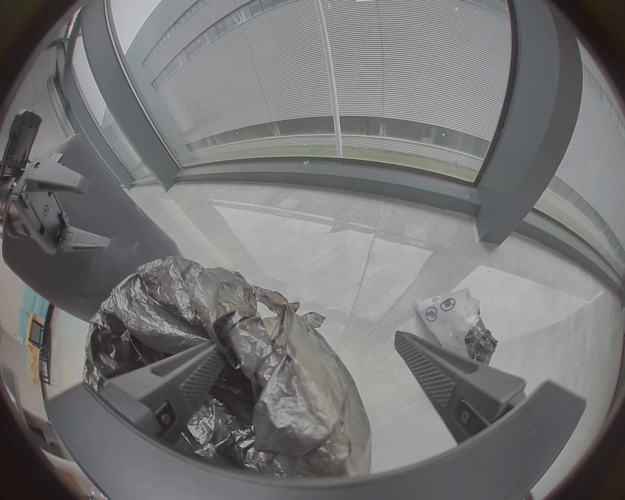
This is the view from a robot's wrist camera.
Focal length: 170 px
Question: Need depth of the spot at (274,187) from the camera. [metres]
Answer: 0.534

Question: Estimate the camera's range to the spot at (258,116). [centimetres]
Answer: 42.1

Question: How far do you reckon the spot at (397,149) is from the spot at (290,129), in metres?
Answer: 0.310

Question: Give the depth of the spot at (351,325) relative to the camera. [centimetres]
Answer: 26.9

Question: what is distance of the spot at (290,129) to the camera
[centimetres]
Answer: 43.7

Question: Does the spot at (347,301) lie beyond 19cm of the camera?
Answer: Yes

